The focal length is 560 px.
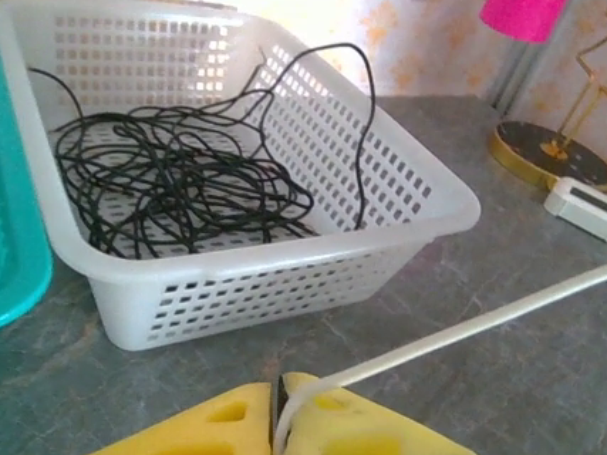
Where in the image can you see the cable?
(512, 312)

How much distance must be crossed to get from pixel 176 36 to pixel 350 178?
22.8cm

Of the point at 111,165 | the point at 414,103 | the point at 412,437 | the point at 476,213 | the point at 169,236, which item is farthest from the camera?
the point at 414,103

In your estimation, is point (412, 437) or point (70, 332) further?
point (70, 332)

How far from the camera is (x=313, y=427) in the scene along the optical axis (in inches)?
2.93

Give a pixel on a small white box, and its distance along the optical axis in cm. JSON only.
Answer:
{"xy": [590, 208], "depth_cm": 59.8}

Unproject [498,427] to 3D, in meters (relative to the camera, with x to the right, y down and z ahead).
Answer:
(0.123, 0.127, 0.365)

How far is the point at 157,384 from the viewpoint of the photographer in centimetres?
32.0

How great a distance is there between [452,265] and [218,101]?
0.286 metres

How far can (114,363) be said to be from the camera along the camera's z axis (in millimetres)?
323

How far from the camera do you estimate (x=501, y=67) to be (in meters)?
0.860

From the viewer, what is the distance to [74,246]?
0.789ft

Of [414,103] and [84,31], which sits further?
[414,103]

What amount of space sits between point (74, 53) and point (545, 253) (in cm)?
47.6

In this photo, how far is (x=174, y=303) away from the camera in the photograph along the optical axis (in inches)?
11.44

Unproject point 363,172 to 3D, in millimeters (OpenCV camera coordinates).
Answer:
(46, -43, 440)

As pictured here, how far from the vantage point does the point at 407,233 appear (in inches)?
12.48

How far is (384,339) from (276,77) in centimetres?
27.4

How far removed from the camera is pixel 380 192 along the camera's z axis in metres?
0.425
